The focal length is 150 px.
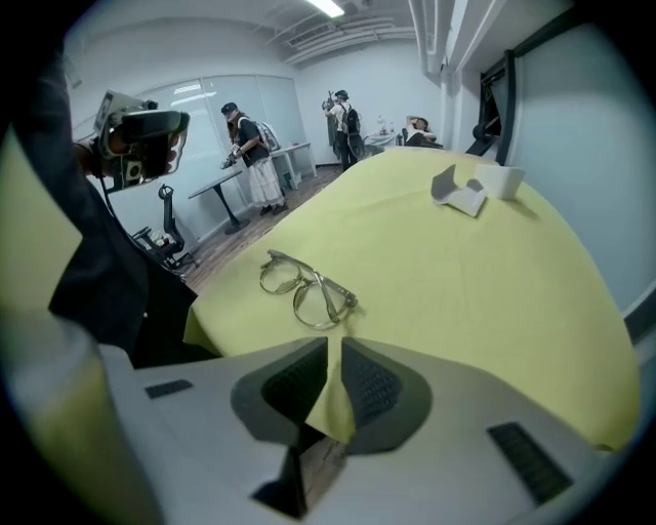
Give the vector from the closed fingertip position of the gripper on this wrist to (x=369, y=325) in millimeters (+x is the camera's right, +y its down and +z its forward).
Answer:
(39, 9, 29)

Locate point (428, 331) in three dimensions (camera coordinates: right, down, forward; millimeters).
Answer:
(86, 66, 120)

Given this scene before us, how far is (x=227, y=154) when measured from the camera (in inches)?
70.73

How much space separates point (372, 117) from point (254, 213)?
2.81 m

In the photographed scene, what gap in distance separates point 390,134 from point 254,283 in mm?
3341

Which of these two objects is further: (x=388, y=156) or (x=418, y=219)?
(x=388, y=156)

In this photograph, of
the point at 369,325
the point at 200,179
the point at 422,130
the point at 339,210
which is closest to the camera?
the point at 369,325

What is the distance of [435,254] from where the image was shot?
0.592 feet

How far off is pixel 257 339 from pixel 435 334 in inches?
6.78

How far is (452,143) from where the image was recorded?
69.43 inches

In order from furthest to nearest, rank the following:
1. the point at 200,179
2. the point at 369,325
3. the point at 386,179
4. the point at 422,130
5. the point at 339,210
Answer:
the point at 422,130 → the point at 200,179 → the point at 386,179 → the point at 339,210 → the point at 369,325

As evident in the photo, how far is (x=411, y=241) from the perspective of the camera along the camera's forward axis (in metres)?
0.20

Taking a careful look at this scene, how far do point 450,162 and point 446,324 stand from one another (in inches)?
30.58

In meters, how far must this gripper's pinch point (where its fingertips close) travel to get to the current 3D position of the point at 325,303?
0.05

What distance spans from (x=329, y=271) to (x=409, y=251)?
4.25 inches

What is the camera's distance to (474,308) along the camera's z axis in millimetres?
123

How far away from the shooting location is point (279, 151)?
2108 millimetres

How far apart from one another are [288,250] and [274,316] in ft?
0.35

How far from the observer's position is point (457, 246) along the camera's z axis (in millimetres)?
182

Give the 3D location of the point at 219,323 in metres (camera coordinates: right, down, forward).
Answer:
(-0.141, 0.079, 0.155)

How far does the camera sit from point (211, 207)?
73.51 inches

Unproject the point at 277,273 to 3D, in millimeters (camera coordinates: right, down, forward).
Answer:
(-78, 19, 202)

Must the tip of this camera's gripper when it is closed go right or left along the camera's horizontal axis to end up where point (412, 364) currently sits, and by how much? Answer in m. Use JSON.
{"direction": "right", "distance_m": 0.050}

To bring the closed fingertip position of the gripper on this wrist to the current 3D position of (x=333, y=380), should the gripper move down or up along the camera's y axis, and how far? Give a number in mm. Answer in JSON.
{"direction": "down", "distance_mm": 47}

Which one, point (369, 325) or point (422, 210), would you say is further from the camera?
point (422, 210)

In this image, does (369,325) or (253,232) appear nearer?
(369,325)

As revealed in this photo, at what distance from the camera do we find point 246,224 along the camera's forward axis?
1.98 meters
